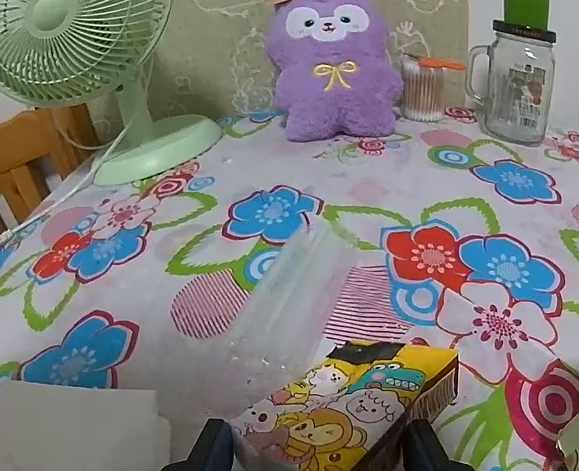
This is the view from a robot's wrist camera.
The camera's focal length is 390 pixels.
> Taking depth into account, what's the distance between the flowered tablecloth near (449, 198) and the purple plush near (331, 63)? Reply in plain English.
From the flowered tablecloth near (449, 198) to the purple plush near (331, 63) it is 20 cm.
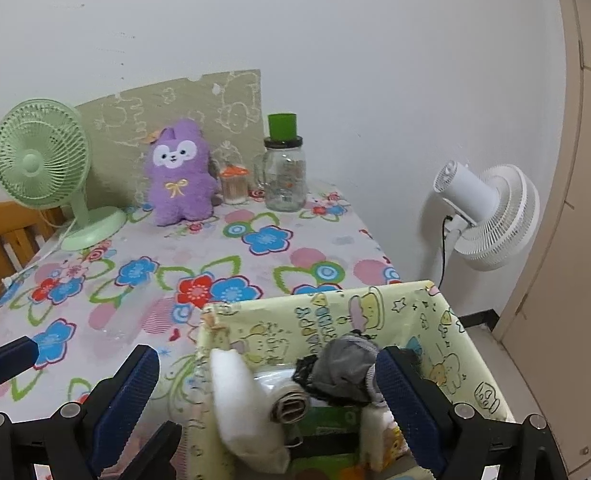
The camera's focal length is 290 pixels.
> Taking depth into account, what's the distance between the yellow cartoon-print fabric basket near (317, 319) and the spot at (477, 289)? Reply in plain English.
From the yellow cartoon-print fabric basket near (317, 319) to the spot at (477, 289) it is 111 cm.
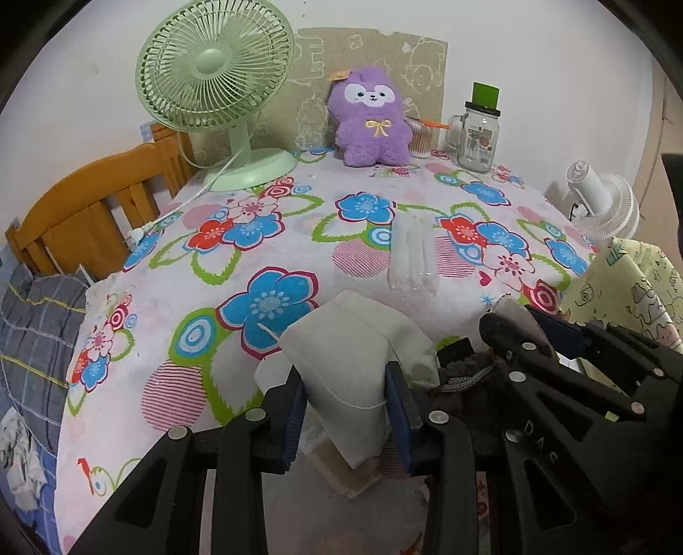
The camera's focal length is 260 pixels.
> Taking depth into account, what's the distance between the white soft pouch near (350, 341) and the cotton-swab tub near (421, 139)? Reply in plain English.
From the white soft pouch near (350, 341) to the cotton-swab tub near (421, 139) it is 48 cm.
